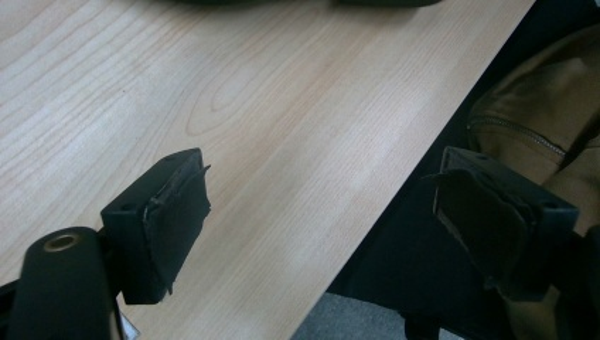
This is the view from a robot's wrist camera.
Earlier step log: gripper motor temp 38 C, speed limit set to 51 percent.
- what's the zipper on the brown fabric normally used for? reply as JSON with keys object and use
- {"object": "zipper", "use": "opening and closing fabric"}
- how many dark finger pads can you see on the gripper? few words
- two finger pads
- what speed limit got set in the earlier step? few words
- 51 percent
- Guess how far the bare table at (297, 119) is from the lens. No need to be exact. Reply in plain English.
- Estimated at 21 cm.
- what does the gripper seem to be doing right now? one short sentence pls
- It is hovering open near the edge of a wooden table, with nothing grasped.
